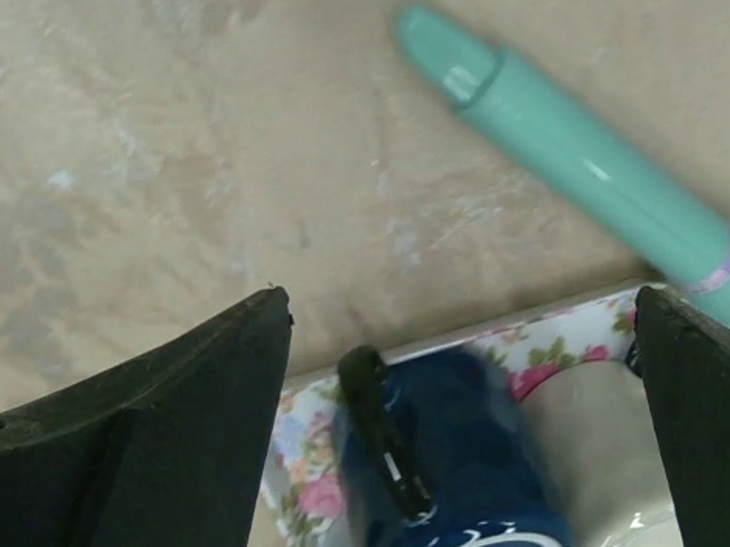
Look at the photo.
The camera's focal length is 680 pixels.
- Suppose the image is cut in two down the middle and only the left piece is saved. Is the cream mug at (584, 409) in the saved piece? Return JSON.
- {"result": "no"}
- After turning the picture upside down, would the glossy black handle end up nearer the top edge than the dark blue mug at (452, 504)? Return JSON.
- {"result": "no"}
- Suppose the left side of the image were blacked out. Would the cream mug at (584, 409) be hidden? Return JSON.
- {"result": "no"}
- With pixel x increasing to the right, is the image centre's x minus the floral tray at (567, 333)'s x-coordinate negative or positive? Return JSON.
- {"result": "negative"}
